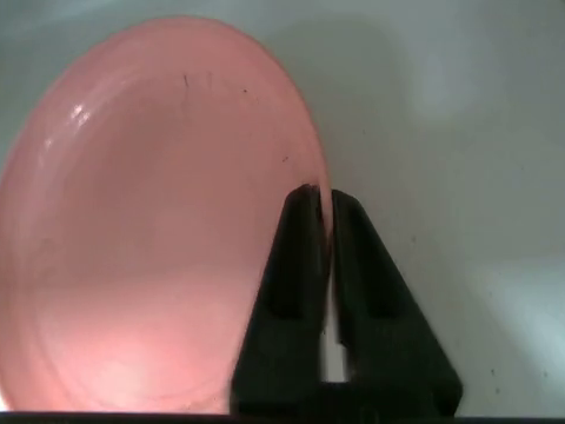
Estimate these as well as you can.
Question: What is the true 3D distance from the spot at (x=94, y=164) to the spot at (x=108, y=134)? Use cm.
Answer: 2 cm.

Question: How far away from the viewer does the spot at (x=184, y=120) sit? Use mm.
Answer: 186 mm.

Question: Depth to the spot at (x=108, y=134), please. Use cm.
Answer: 21 cm.

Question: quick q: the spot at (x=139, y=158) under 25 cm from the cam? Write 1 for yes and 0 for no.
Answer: 1

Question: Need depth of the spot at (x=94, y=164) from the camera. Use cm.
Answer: 21 cm.

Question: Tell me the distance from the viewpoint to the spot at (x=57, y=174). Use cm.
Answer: 22 cm.

